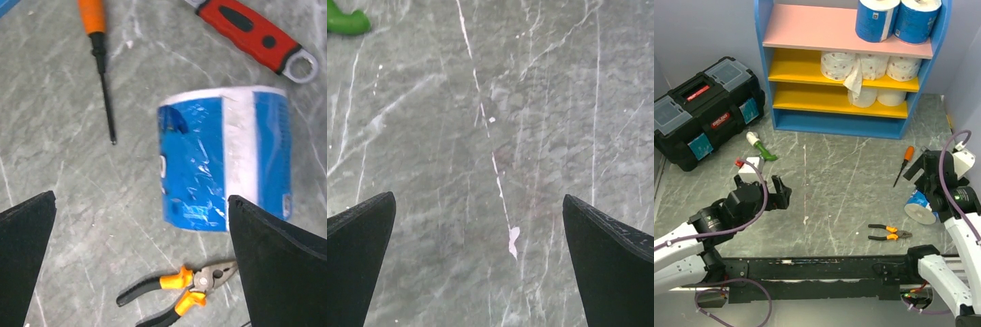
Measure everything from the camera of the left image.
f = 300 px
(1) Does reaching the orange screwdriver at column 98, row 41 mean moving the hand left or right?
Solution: left
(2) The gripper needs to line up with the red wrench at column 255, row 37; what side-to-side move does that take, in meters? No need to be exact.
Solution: 0.11 to the right
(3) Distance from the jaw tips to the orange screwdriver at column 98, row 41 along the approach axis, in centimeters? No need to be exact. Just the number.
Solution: 23
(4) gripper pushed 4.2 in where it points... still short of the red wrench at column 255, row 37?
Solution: Yes.
